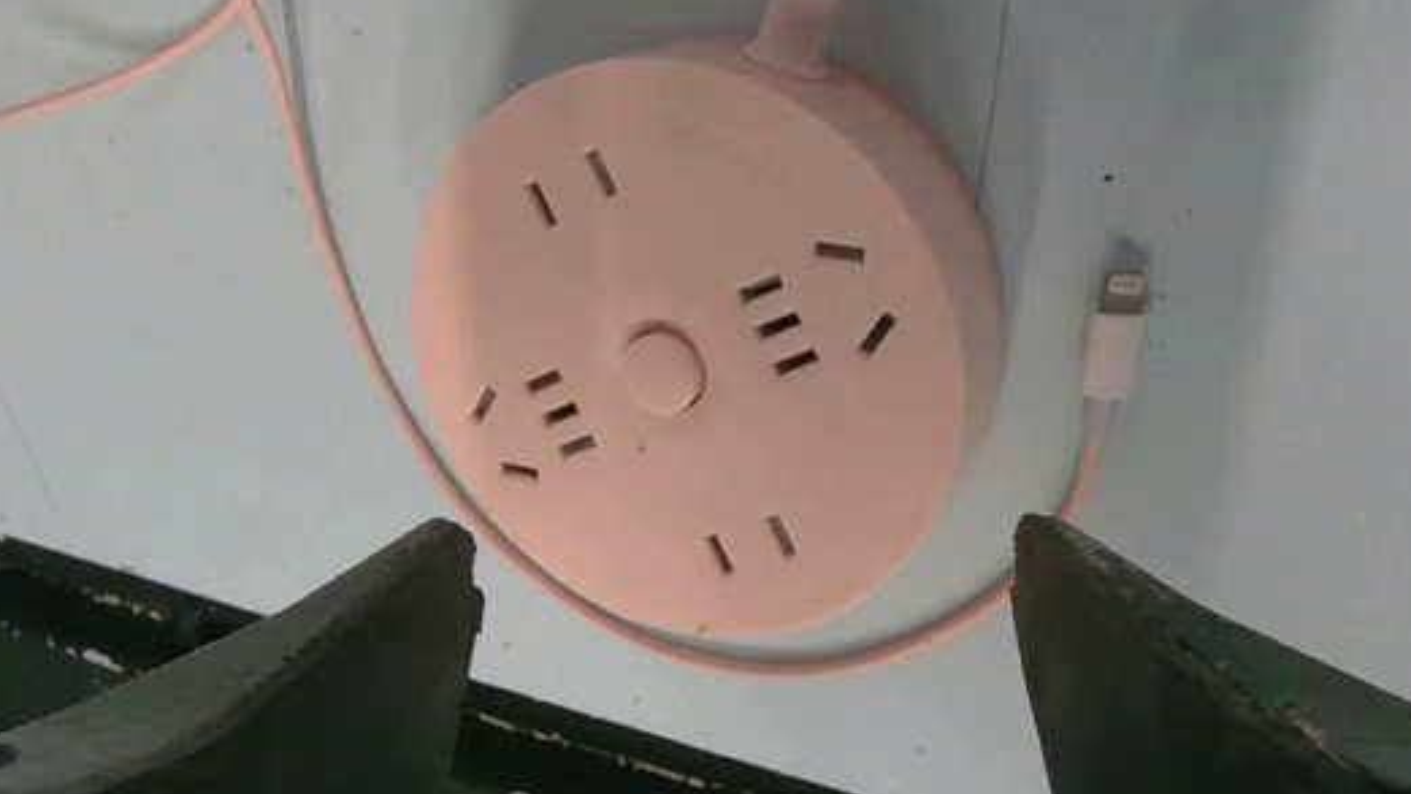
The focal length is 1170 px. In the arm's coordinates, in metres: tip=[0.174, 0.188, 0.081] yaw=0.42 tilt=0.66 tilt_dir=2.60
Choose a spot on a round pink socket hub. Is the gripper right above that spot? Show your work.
Round pink socket hub: at (708, 302)
Going straight down, the gripper lands at: (846, 436)
Gap right in the image ≈ -0.023 m
Gap up in the image ≈ 0.019 m
Image right, in the arm's axes = (cos(yaw), sin(yaw)) = (cos(0.42), sin(0.42)) = (0.913, 0.408)
Image up, in the arm's axes = (-sin(yaw), cos(yaw)) = (-0.408, 0.913)
Move = gap right × image right + gap up × image up = -0.023 × (0.913, 0.408) + 0.019 × (-0.408, 0.913) = (-0.029, 0.008) m
Goal = tip + move = (0.174, 0.188) + (-0.029, 0.008) = (0.145, 0.196) m
Distance to move = √((-0.029)² + 0.008²) = 0.030 m
Lined up (within 0.02 m)? 0.030 ≥ 0.02, so no
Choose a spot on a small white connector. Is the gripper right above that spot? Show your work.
Small white connector: at (1114, 329)
Going straight down, the gripper lands at: (846, 436)
Gap right in the image ≈ 0.036 m
Gap up in the image ≈ 0.015 m
Image right, in the arm's axes = (cos(yaw), sin(yaw)) = (cos(0.42), sin(0.42)) = (0.913, 0.408)
Image up, in the arm's axes = (-sin(yaw), cos(yaw)) = (-0.408, 0.913)
Move = gap right × image right + gap up × image up = 0.036 × (0.913, 0.408) + 0.015 × (-0.408, 0.913) = (0.027, 0.028) m
Goal = tip + move = (0.174, 0.188) + (0.027, 0.028) = (0.201, 0.216) m
Distance to move = √(0.027² + 0.028²) = 0.039 m
Lined up (within 0.02 m)? 0.039 ≥ 0.02, so no
